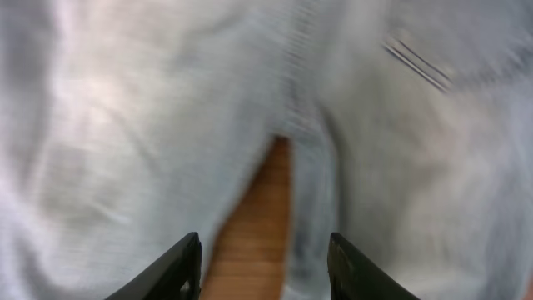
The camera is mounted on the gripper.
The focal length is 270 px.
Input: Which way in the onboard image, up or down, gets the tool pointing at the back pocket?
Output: Up
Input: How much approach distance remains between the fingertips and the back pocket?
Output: Around 6.1 in
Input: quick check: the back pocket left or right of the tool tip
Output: Right
